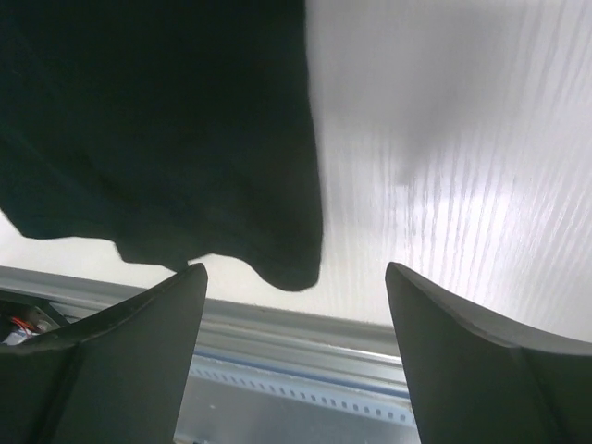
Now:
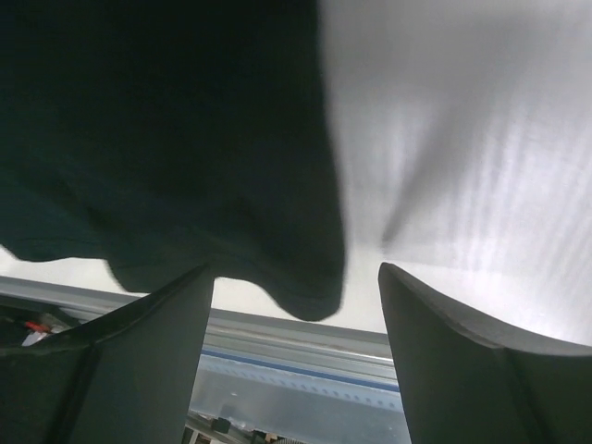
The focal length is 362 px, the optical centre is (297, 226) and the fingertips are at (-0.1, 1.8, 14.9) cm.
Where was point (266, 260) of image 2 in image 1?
[255, 230]
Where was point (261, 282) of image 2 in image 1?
[247, 258]
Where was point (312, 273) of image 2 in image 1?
[295, 242]
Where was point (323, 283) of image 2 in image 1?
[303, 253]
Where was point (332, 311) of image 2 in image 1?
[310, 283]
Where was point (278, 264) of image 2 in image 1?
[266, 233]
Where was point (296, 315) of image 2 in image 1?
[279, 288]
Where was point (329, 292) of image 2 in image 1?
[309, 261]
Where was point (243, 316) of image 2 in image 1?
[228, 307]
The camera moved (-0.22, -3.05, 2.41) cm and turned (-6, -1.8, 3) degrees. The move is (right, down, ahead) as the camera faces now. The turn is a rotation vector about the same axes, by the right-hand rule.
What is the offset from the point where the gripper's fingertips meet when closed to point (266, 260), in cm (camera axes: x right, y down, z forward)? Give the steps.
In image 1: (255, 230)
Lens distortion: small
Corrected for the turn = (255, 230) rotated by (6, 1.8, -3) degrees = (266, 194)
Disparity in y = 194 − 260 = -66 px
Pixels from centre = 194 − 226 = -32 px
Depth = (focal length × move down − pixels from centre × move ahead) / disparity = (362 × (-3.05) − (-32) × 2.41) / (-66) = (-1104.1 − (-77.12)) / (-66) = -1026.98 / (-66) = 15.6 cm
Right of the camera = (x − centre x) × depth / focal length = (266 − 297) × 15.6 / 362 = -1.3 cm
Down from the camera = (y − centre y) × depth / focal length = (260 − 226) × 15.6 / 362 = 1.5 cm
Offset = (right, down, depth) − fingertips = (-1.3, 1.5, 15.6) − (-0.1, 1.8, 14.9) = (-1.2, -0.3, 0.7) cm
Would closing now pinch that exact spot? maybe
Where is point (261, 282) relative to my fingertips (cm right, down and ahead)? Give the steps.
In image 1: (247, 258)
Lens distortion: small
Corrected for the turn = (247, 258) rotated by (6, 1.8, -3) degrees = (259, 222)
Disparity in y = 222 − 282 = -60 px
Pixels from centre = 222 − 226 = -4 px
Depth = (focal length × move down − pixels from centre × move ahead) / disparity = (362 × (-3.05) − (-4) × 2.41) / (-60) = (-1104.1 − (-9.64)) / (-60) = -1094.46 / (-60) = 18.2 cm
Right of the camera = (x − centre x) × depth / focal length = (261 − 297) × 18.2 / 362 = -1.8 cm
Down from the camera = (y − centre y) × depth / focal length = (282 − 226) × 18.2 / 362 = 2.8 cm
Offset = (right, down, depth) − fingertips = (-1.8, 2.8, 18.2) − (-0.1, 1.8, 14.9) = (-1.7, 1.0, 3.3) cm
Would closing now pinch that exact spot? no
